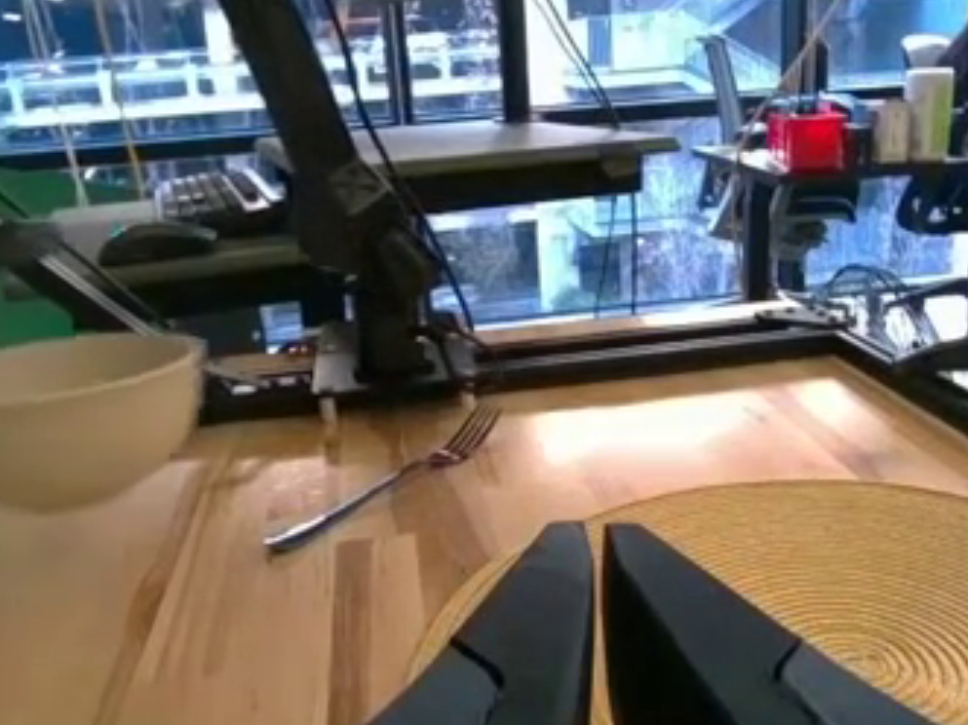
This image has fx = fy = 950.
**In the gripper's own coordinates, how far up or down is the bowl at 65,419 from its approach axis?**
12.0 cm down

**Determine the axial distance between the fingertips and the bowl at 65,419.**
34.1 cm

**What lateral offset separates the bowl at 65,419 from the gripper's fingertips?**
23.4 cm left

